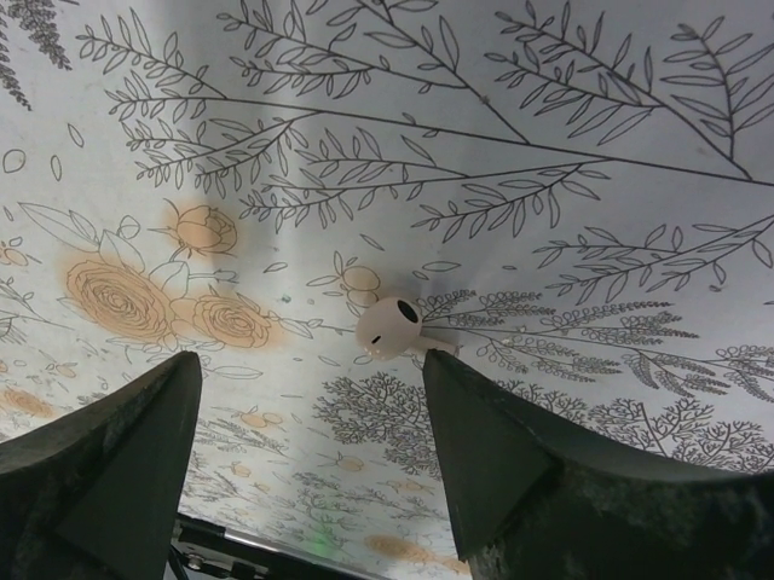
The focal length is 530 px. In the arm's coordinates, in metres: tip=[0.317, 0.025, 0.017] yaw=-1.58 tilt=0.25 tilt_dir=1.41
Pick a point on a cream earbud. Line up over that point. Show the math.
Cream earbud: at (390, 325)
Going straight down, the gripper lands at: (324, 319)
Offset right in the image ≈ 0.020 m
Offset up in the image ≈ 0.011 m
Image right, in the arm's axes = (cos(yaw), sin(yaw)) = (cos(-1.58), sin(-1.58)) = (-0.009, -1.000)
Image up, in the arm's axes = (-sin(yaw), cos(yaw)) = (1.000, -0.009)
Move = offset right × image right + offset up × image up = 0.020 × (-0.009, -1.000) + 0.011 × (1.000, -0.009) = (0.011, -0.020) m
Goal = tip + move = (0.317, 0.025) + (0.011, -0.020) = (0.328, 0.005) m
Distance to move = √(0.011² + (-0.020)²) = 0.023 m
Already lined up (within 0.02 m)? 0.023 ≥ 0.02, so no
